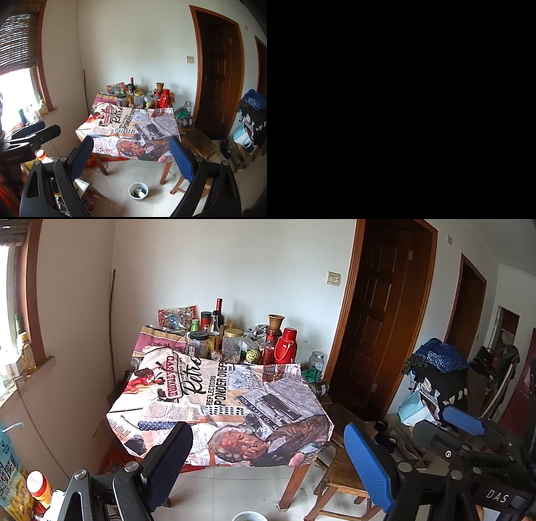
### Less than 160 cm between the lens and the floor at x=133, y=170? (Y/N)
Y

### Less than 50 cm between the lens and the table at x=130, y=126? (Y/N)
N

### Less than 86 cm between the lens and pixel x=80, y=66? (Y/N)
N

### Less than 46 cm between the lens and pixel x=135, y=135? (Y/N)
N

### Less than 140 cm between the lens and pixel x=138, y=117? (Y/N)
Y

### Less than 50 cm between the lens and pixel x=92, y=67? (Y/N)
N

